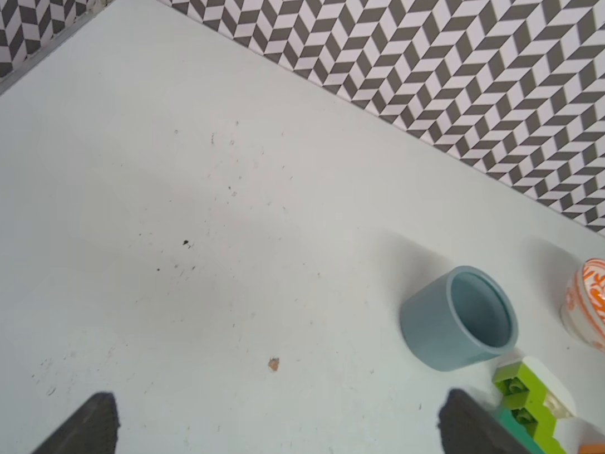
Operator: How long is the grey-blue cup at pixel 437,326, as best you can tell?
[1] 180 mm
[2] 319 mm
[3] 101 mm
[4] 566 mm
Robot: [3] 101 mm
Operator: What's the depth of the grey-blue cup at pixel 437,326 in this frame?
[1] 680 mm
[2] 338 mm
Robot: [2] 338 mm
